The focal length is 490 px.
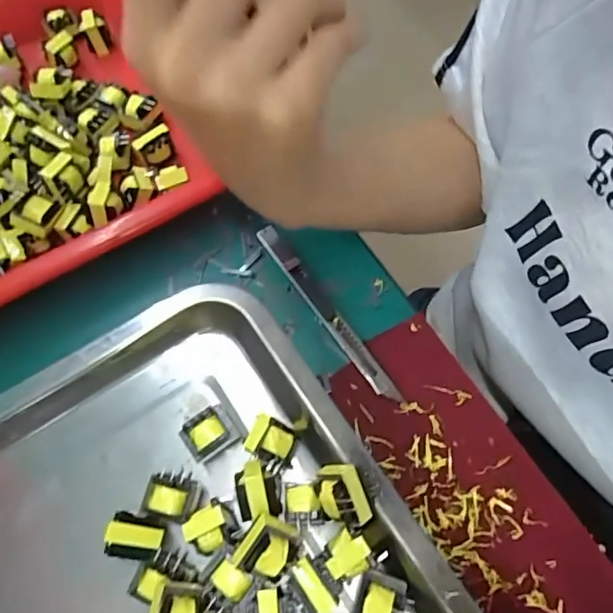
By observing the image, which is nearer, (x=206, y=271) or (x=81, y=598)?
(x=81, y=598)

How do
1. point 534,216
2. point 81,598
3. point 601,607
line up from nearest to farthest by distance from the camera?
1. point 601,607
2. point 81,598
3. point 534,216

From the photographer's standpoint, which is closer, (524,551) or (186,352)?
(524,551)

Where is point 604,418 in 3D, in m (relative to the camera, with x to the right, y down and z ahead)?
(0.169, 0.063, 0.277)

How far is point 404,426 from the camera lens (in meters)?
0.25

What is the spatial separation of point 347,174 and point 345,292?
6.7 centimetres

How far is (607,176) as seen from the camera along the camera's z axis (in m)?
0.23

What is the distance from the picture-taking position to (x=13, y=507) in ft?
0.81

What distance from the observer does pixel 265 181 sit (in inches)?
8.76

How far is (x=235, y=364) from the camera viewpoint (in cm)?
26.9

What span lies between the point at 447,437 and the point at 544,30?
0.665 ft

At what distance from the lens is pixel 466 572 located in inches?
8.86

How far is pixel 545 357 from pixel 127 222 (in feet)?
0.86

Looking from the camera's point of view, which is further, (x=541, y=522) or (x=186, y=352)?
(x=186, y=352)

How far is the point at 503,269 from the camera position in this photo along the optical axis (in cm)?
32.1

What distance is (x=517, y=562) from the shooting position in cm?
22.5

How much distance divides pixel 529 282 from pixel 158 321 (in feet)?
0.72

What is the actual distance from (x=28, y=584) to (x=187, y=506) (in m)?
0.09

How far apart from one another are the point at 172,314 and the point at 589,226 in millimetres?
223

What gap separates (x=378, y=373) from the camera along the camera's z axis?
26.5 centimetres

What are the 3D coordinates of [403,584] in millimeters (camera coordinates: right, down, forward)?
(43, 124, 216)

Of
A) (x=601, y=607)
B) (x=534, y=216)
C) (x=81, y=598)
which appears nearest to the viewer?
(x=601, y=607)

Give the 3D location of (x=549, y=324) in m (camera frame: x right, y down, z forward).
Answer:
(0.143, 0.010, 0.287)
